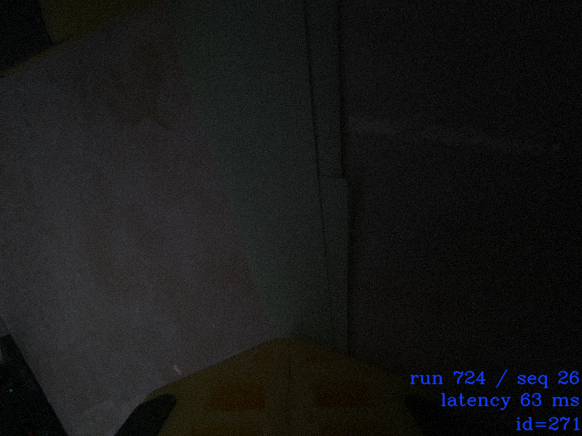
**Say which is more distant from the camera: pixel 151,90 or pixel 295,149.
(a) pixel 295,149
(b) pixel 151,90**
(b) pixel 151,90

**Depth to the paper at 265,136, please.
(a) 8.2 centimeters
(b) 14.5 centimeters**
(a) 8.2 centimeters

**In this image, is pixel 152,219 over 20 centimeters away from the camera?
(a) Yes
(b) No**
(b) No

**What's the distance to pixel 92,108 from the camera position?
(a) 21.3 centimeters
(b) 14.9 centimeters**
(b) 14.9 centimeters

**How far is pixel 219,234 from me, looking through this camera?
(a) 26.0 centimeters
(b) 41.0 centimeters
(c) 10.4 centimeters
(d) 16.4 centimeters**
(c) 10.4 centimeters

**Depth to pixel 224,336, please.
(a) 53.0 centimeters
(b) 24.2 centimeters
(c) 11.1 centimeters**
(c) 11.1 centimeters

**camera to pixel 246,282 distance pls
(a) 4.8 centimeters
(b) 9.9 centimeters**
(b) 9.9 centimeters

